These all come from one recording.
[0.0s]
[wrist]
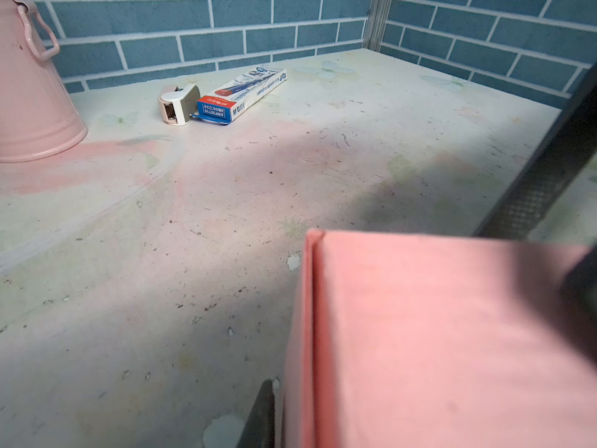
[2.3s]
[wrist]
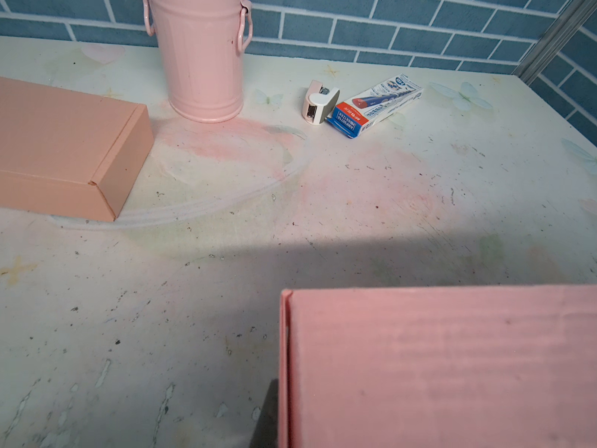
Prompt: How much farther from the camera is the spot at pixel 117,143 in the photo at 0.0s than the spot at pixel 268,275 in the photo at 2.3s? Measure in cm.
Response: 5.0

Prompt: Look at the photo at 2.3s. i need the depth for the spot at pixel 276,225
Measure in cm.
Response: 25.1

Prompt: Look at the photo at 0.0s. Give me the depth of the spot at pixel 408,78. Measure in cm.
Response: 51.4

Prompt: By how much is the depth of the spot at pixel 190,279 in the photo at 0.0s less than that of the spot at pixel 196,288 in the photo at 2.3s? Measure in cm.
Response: 4.2

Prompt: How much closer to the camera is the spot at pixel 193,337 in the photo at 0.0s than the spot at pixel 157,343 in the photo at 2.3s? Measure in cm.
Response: 3.9

